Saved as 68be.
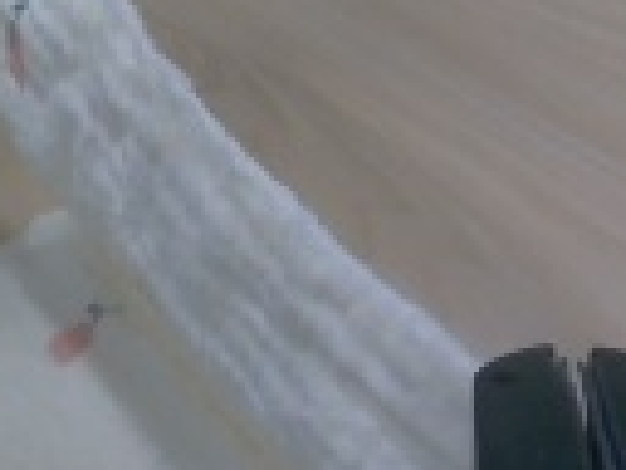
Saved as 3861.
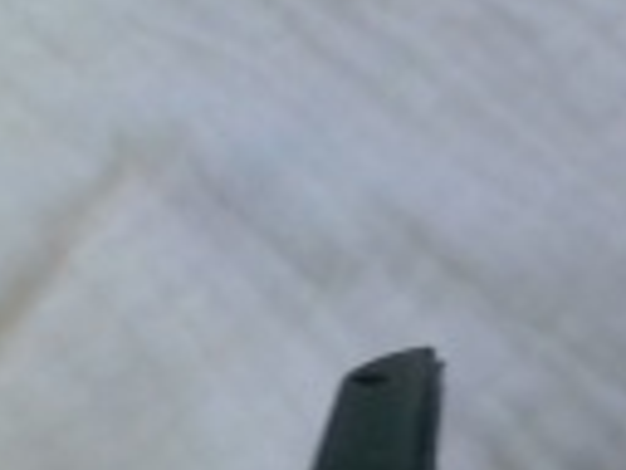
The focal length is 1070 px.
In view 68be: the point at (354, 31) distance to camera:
44 centimetres.
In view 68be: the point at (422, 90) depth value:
39 centimetres.
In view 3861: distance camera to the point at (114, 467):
14 centimetres.
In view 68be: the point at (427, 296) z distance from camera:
30 centimetres.
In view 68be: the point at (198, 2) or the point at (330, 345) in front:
The point at (330, 345).
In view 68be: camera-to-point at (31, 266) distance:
37 centimetres.
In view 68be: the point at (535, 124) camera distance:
35 centimetres.
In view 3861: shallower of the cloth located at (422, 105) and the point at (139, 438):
The point at (139, 438).
